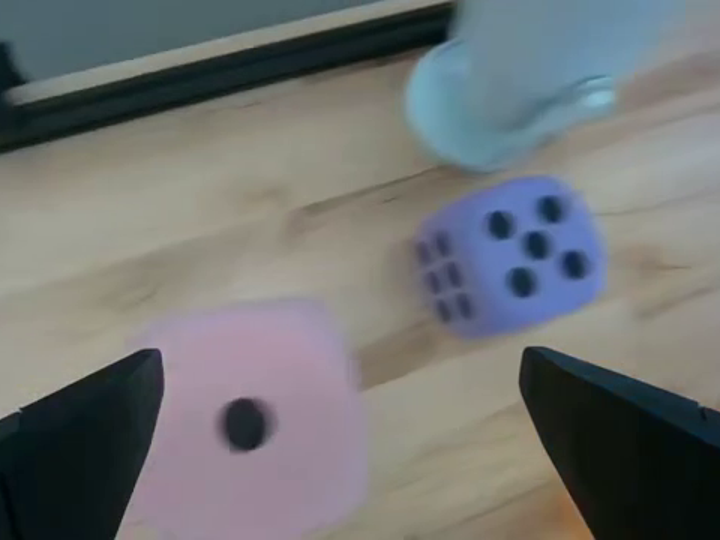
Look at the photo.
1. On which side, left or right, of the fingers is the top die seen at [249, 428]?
left
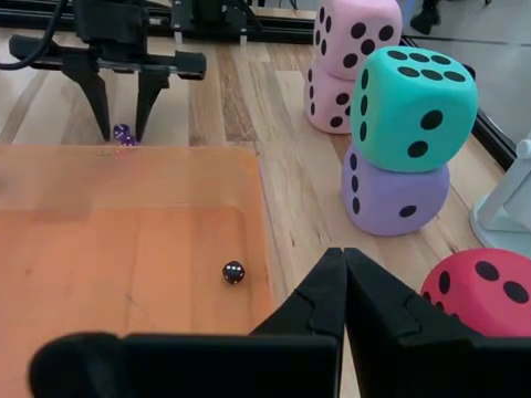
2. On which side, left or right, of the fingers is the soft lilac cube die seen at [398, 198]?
right
